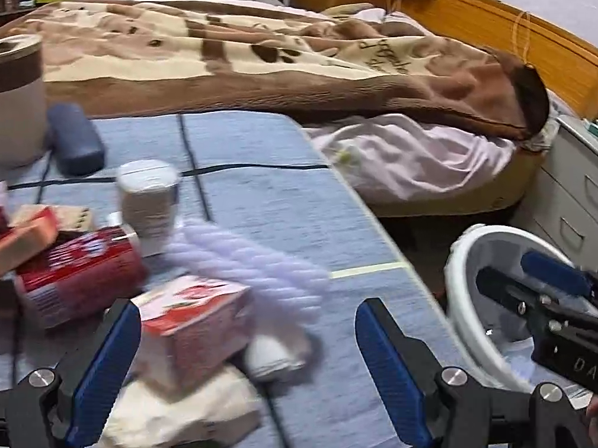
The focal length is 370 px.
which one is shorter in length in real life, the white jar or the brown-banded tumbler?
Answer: the white jar
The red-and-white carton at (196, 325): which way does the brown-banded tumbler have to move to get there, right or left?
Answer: right
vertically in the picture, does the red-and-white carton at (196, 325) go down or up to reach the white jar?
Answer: up
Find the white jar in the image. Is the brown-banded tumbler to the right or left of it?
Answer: left
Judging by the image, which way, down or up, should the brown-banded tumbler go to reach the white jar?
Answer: down
